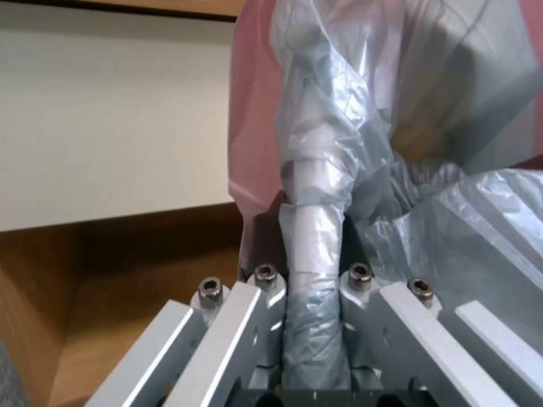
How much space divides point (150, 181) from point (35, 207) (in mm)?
98

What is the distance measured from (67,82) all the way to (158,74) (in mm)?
68

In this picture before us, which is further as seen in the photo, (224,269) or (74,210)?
(224,269)

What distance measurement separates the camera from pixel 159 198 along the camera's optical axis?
0.282 m

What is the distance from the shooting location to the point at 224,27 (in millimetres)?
238

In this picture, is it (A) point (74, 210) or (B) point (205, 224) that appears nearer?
(A) point (74, 210)

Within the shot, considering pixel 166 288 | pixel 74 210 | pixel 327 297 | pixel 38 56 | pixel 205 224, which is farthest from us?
pixel 205 224

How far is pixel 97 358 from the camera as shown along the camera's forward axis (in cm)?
40.4

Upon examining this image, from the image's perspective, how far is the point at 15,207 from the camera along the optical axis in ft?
0.781

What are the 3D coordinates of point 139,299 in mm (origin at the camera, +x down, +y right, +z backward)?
(126, -233, -487)

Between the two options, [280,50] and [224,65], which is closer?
[280,50]

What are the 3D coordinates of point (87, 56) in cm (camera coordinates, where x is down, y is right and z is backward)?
(-8.7, -14.4, -21.3)

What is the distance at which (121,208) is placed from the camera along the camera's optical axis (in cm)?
27.3

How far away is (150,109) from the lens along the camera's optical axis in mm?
245

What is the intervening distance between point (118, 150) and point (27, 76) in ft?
0.237

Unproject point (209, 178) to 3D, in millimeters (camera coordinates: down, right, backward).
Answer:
(-21, -65, -293)

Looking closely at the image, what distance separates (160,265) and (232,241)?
0.508ft

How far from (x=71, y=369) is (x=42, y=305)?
8.3 cm

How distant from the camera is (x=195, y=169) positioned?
0.931 ft

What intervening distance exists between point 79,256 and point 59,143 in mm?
346

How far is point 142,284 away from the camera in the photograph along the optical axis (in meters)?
0.512

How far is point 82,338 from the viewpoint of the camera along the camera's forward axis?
0.424m

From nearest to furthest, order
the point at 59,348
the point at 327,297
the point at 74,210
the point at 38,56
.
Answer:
the point at 327,297 < the point at 38,56 < the point at 74,210 < the point at 59,348
